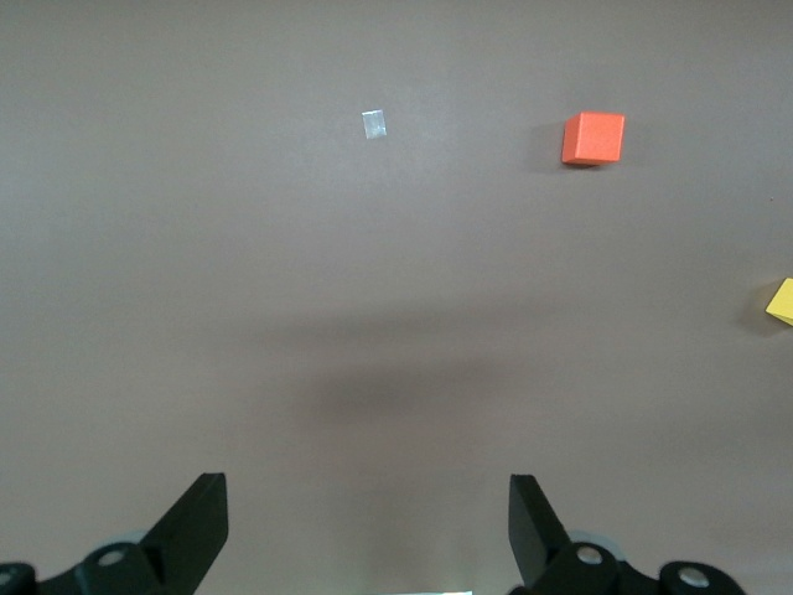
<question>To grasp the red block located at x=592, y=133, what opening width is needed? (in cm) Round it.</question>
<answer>Probably around 6 cm.</answer>
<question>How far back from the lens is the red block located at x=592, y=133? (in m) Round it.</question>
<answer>Approximately 0.52 m.</answer>
